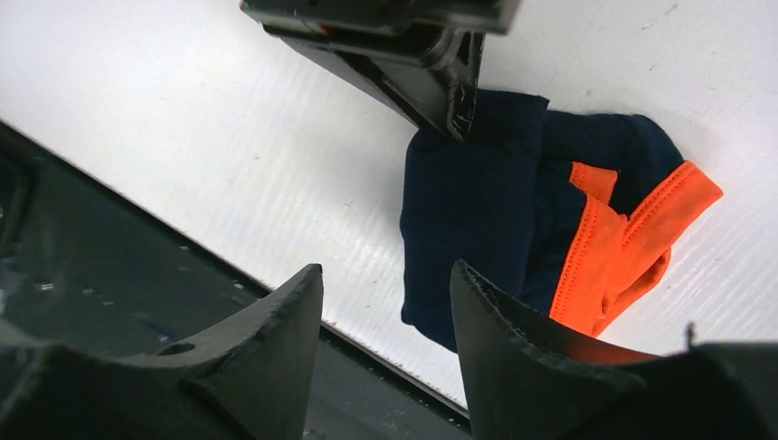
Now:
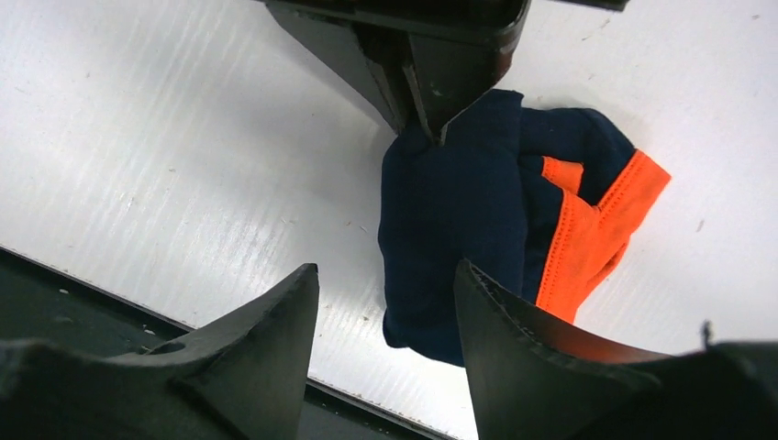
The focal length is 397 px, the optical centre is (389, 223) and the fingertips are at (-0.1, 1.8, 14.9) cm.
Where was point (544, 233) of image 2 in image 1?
[564, 237]
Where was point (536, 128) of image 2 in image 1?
[568, 133]
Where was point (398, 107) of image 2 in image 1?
[404, 110]
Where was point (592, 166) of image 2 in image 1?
[629, 174]
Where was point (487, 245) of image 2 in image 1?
[493, 244]
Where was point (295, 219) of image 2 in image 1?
[349, 202]
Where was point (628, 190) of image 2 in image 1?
[665, 203]
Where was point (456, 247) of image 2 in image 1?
[465, 243]
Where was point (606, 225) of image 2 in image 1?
[638, 237]
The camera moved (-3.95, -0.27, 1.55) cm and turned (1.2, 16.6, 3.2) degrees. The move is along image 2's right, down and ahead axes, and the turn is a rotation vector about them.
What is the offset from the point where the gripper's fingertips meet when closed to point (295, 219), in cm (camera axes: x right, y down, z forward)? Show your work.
Match in image 1: (349, 202)
Lens distortion: small
Without the rotation = (349, 202) rotated by (-1.2, -16.6, -3.2) degrees = (225, 215)
Disparity in x = 225 - 295 = -70 px
Pixels from centre = 225 - 389 = -164 px
Depth = (focal length * move right - pixels from centre * move ahead) / disparity = (397 * (-3.95) - (-164) * 1.55) / (-70) = (-1568.15 - (-254.2)) / (-70) = -1313.95 / (-70) = 18.8 cm
Right of the camera = (x - centre x) * depth / focal length = (295 - 389) * 18.8 / 397 = -4.5 cm
Down from the camera = (y - centre y) * depth / focal length = (219 - 223) * 18.8 / 397 = -0.2 cm
Offset = (right, down, depth) - fingertips = (-4.5, -0.2, 18.8) - (-0.1, 1.8, 14.9) = (-4.4, -2.0, 3.9) cm
Would closing now pinch that exact spot? no
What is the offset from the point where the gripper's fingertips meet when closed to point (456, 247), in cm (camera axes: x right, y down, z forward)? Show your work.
Match in image 1: (465, 243)
Lens distortion: small
Without the rotation = (465, 243) rotated by (-1.2, -16.6, -3.2) degrees = (350, 250)
Disparity in x = 350 - 456 = -106 px
Pixels from centre = 350 - 389 = -39 px
Depth = (focal length * move right - pixels from centre * move ahead) / disparity = (397 * (-3.95) - (-39) * 1.55) / (-106) = (-1568.15 - (-60.45)) / (-106) = -1507.7 / (-106) = 14.2 cm
Right of the camera = (x - centre x) * depth / focal length = (456 - 389) * 14.2 / 397 = 2.4 cm
Down from the camera = (y - centre y) * depth / focal length = (247 - 223) * 14.2 / 397 = 0.9 cm
Offset = (right, down, depth) - fingertips = (2.4, 0.9, 14.2) - (-0.1, 1.8, 14.9) = (2.5, -0.9, -0.7) cm
Would closing now pinch that exact spot? maybe
